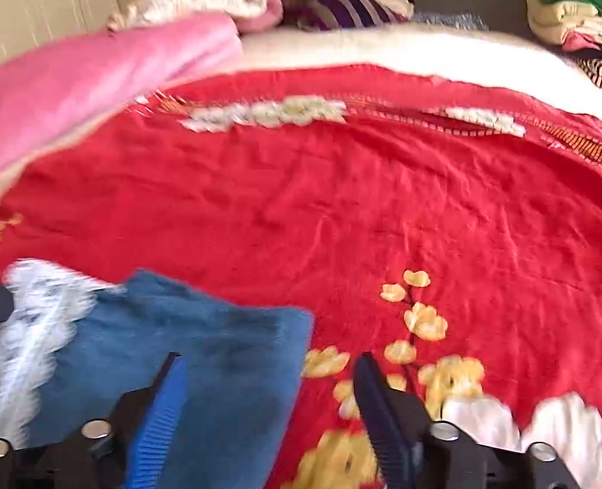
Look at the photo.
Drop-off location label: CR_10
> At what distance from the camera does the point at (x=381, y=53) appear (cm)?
77.9 cm
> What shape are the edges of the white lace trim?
The lace has wavy, scalloped edges.
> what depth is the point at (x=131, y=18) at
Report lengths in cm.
92.1 cm
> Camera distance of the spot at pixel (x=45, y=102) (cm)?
54.5 cm
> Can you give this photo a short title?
Folded Cloth on Floral Bedding
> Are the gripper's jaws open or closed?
The gripper is open, with a wide gap between its jaws.
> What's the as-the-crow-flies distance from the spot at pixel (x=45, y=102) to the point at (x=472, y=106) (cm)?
74.8 cm
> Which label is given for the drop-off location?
CR_10
